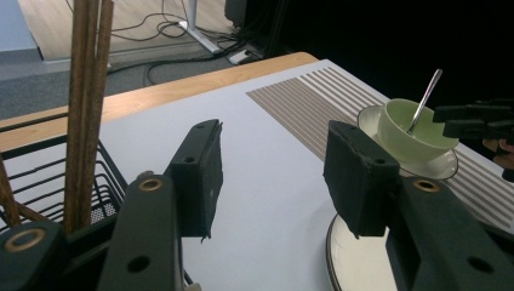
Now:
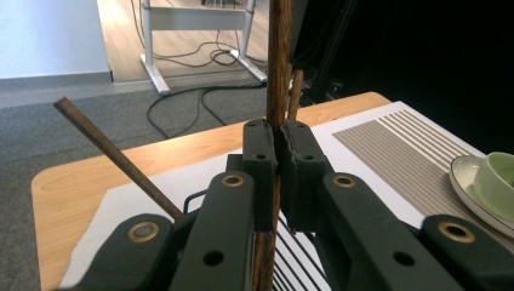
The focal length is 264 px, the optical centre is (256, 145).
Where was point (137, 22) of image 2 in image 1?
out of view
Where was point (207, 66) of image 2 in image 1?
[154, 39]
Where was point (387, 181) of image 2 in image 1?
[295, 134]
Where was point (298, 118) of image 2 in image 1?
[217, 79]
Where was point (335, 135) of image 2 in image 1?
[249, 93]
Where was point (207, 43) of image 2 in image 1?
[153, 14]
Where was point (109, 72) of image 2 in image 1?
[36, 49]
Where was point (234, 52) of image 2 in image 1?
[183, 24]
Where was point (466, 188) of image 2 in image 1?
[372, 136]
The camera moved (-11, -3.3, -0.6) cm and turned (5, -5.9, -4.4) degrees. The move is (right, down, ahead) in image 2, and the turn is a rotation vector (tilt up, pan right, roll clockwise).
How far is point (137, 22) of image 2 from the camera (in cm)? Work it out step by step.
Same point in image 1: out of view, so can't triangulate
Depth by eye ~ 230.7 cm
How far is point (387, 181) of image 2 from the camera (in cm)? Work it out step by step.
Same point in image 1: (295, 134)
Lens distortion: small
With the camera's turn undone = (295, 134) rotated by (-5, 5.9, 4.4) degrees = (323, 161)
Parallax in x = 323 - 387 = -64 px
Pixels from centre = 323 - 256 = 67 px
Depth = (focal length * move right - pixels from centre * move ahead) / parallax = (264 * (-11) - 67 * (-0.6)) / (-64) = (-2904 - (-40.2)) / (-64) = -2863.8 / (-64) = 44.7 cm
